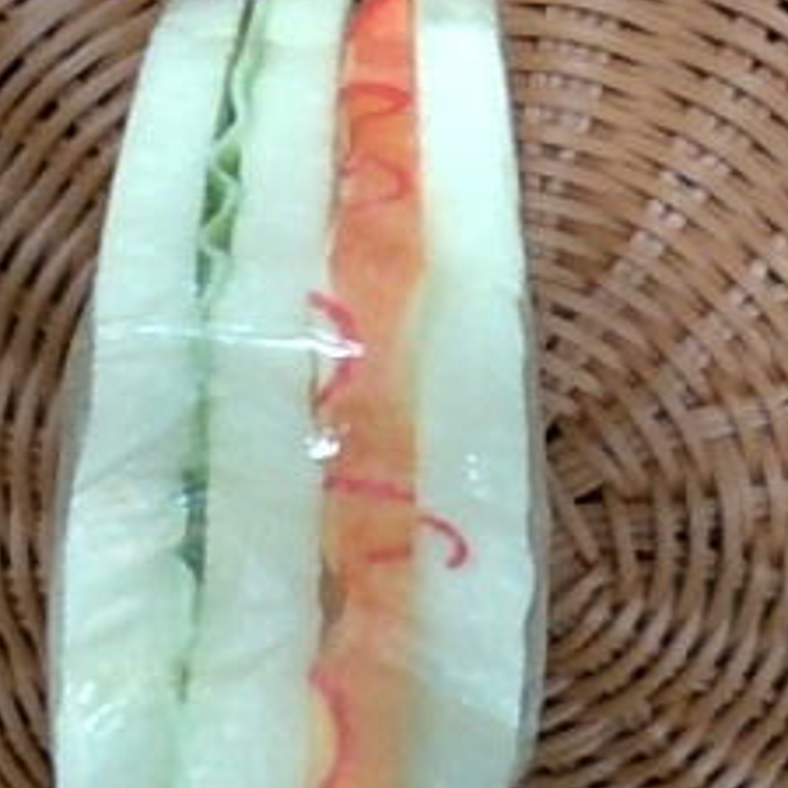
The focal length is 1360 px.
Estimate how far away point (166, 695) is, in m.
0.126
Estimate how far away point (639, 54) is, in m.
0.203
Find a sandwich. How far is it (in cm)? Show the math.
Pixel: (292, 583)
Endpoints: (57, 581), (541, 584)
Size in the image = sqrt((541 - 57)^2 + (584 - 581)^2) = 484 px
True size ≈ 4.7 cm
Distance = focal length * true size / size in the image = 1360 * 4.7 / 484 = 13.2 cm
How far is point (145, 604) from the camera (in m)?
0.130
